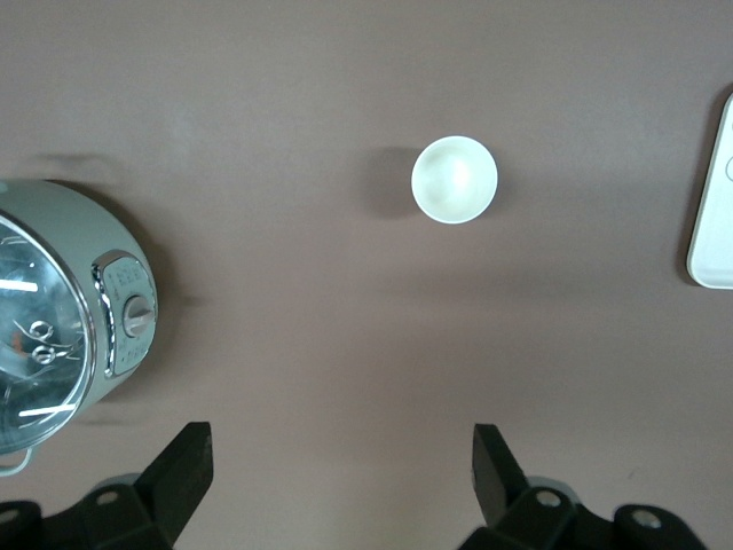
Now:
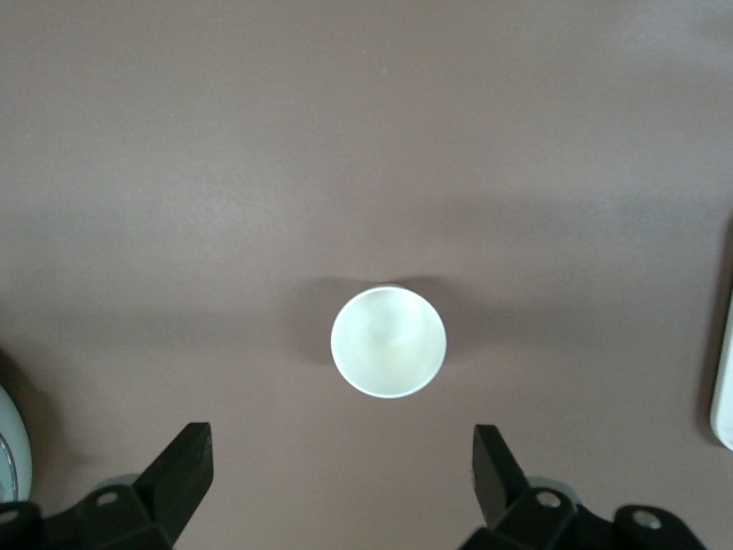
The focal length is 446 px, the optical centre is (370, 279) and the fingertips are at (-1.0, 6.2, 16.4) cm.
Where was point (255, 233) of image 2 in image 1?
[337, 109]
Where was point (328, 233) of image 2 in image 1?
[396, 108]
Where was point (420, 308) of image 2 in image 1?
[478, 155]
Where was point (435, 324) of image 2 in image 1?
[489, 168]
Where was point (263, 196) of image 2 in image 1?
[343, 79]
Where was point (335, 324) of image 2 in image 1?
[414, 167]
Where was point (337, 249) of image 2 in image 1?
[403, 121]
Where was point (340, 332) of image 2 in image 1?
[417, 174]
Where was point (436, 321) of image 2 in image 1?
[491, 164]
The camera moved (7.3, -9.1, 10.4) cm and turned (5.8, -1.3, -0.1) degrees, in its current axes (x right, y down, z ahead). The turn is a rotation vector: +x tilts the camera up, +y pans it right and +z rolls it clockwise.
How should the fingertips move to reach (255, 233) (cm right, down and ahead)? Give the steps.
Match in image 1: (337, 109)
Lens distortion: small
Corrected for the turn = (337, 109) rotated by (-5.8, 1.3, 0.1) degrees = (348, 159)
Parallax in x = 348 - 255 = 93 px
Pixels from centre = 348 - 370 = -22 px
Depth = (focal length * move right - pixels from centre * move ahead) / parallax = (446 * 7.3 - (-22) * 10.4) / 93 = (3255.8 - (-228.8)) / 93 = 3484.6 / 93 = 37.5 cm
Right of the camera = (x - centre x) * depth / focal length = (255 - 370) * 37.5 / 446 = -9.7 cm
Down from the camera = (y - centre y) * depth / focal length = (233 - 279) * 37.5 / 446 = -3.9 cm
From the fingertips = (right, down, depth) - fingertips = (-9.7, -3.9, 37.5) - (-1.0, 6.2, 16.4) = (-8.7, -10.1, 21.1) cm
Would closing now pinch that exact spot? no
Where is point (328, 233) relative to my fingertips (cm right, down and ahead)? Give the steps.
Match in image 1: (396, 108)
Lens distortion: small
Corrected for the turn = (396, 108) rotated by (-5.8, 1.3, 0.1) degrees = (405, 158)
Parallax in x = 405 - 328 = 77 px
Pixels from centre = 405 - 370 = 35 px
Depth = (focal length * move right - pixels from centre * move ahead) / parallax = (446 * 7.3 - 35 * 10.4) / 77 = (3255.8 - 364) / 77 = 2891.8 / 77 = 37.6 cm
Right of the camera = (x - centre x) * depth / focal length = (328 - 370) * 37.6 / 446 = -3.5 cm
Down from the camera = (y - centre y) * depth / focal length = (233 - 279) * 37.6 / 446 = -3.9 cm
From the fingertips = (right, down, depth) - fingertips = (-3.5, -3.9, 37.6) - (-1.0, 6.2, 16.4) = (-2.5, -10.1, 21.2) cm
Would closing now pinch that exact spot? no
